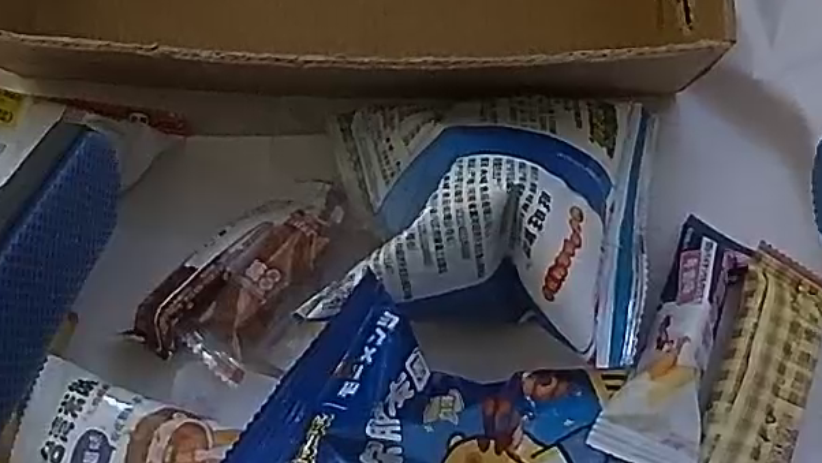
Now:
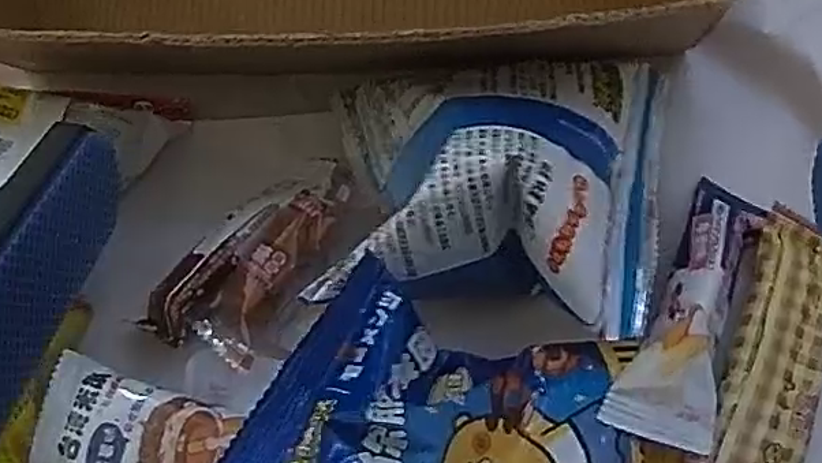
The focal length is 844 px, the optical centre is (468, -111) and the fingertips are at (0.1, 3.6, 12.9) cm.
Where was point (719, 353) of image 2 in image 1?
[704, 385]
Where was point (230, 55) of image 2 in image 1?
[237, 72]
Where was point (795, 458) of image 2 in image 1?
out of view
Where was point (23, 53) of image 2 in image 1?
[21, 58]
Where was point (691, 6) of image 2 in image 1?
[692, 48]
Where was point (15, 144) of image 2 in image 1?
[9, 147]
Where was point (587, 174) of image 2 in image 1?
[584, 205]
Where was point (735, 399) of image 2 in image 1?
[718, 429]
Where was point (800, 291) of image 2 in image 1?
[783, 328]
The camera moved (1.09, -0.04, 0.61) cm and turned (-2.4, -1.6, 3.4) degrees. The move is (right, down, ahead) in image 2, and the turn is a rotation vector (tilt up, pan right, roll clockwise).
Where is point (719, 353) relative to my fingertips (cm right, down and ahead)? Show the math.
Same point in image 1: (704, 385)
Lens distortion: too large to triangulate
Depth by eye ≈ 19.4 cm
Right of the camera ≈ 6.7 cm
Down from the camera ≈ 12.4 cm
Offset = (right, down, depth) − fingertips = (6.7, 12.4, 19.4) − (0.1, 3.6, 12.9) = (6.6, 8.8, 6.5) cm
If I closed now, would that point be between the fingertips? no
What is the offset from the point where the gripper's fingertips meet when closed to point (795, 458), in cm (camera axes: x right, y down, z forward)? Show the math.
Same point in image 1: out of view, so can't triangulate
Depth by eye ≈ 17.4 cm
Right of the camera ≈ 8.7 cm
Down from the camera ≈ 15.1 cm
Offset = (right, down, depth) − fingertips = (8.7, 15.1, 17.4) − (0.1, 3.6, 12.9) = (8.6, 11.5, 4.5) cm
If I closed now, would that point be between the fingertips? no
